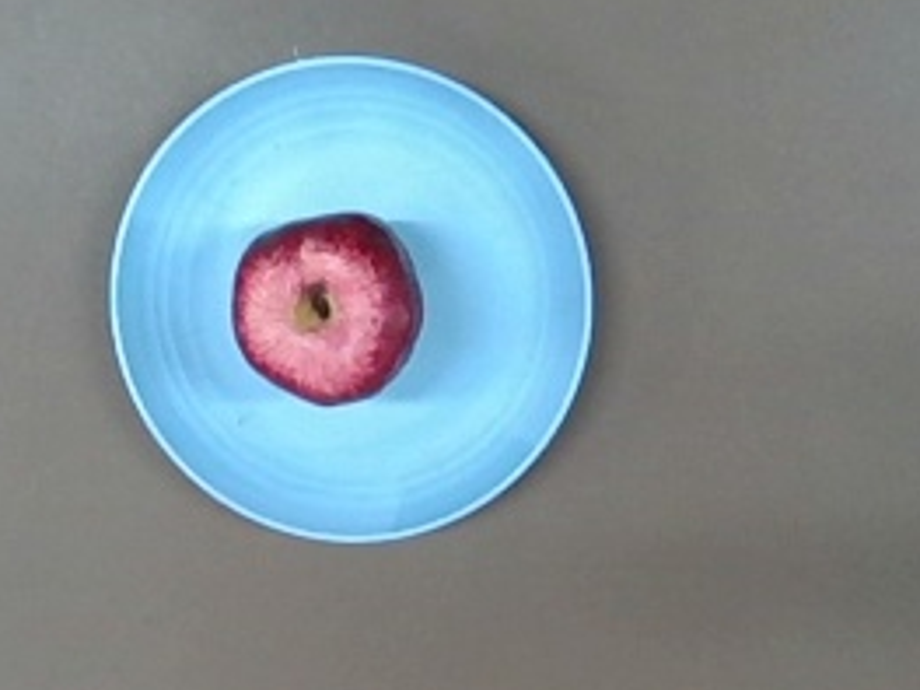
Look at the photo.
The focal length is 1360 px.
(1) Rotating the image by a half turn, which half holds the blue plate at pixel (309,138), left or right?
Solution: Right
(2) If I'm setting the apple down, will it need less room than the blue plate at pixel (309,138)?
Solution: Yes
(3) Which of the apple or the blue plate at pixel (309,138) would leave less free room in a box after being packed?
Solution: The blue plate
